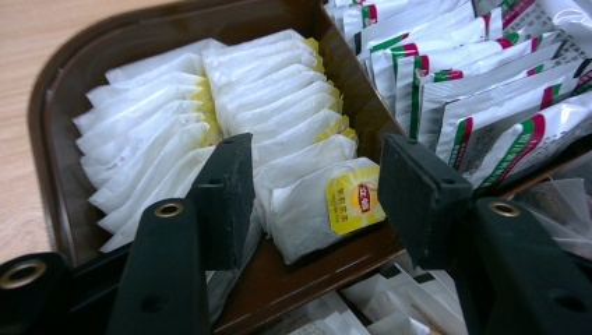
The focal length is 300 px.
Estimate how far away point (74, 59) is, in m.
0.114
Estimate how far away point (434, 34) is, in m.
0.149
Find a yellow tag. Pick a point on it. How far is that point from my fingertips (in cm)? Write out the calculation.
Where the fingertips would meet: at (323, 173), depth ≈ 11.2 cm
Yellow tag: at (356, 212), depth ≈ 14.0 cm
Forward = object depth - fingertip depth = 14.0 - 11.2 = 2.8 cm
Right of the fingertips ≈ 1.8 cm
Down from the fingertips ≈ 1.9 cm
Straight-line distance = √(forward² + right² + down²) = √(2.8² + 1.8² + 1.9²) = 3.8 cm
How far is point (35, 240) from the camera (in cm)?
14.4
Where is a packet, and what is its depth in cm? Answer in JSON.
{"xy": [536, 137], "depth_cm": 11.7}
